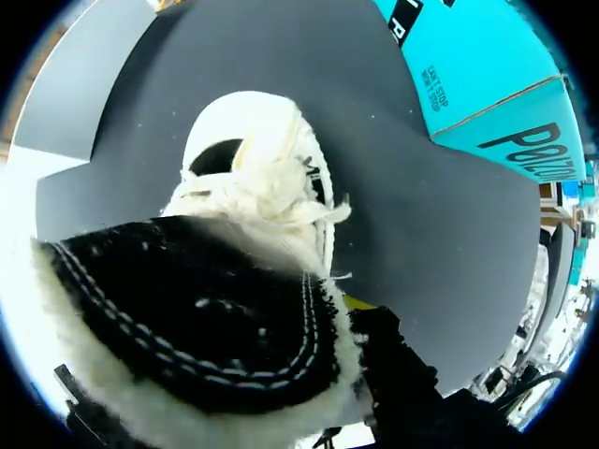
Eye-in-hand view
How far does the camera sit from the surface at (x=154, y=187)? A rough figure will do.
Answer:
about 15 centimetres
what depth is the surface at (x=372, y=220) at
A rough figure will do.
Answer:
about 15 centimetres
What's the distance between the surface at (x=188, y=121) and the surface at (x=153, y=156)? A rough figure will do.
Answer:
about 5 centimetres
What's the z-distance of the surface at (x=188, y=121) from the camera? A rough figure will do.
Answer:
about 14 centimetres
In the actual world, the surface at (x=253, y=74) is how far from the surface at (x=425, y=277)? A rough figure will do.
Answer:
about 25 centimetres
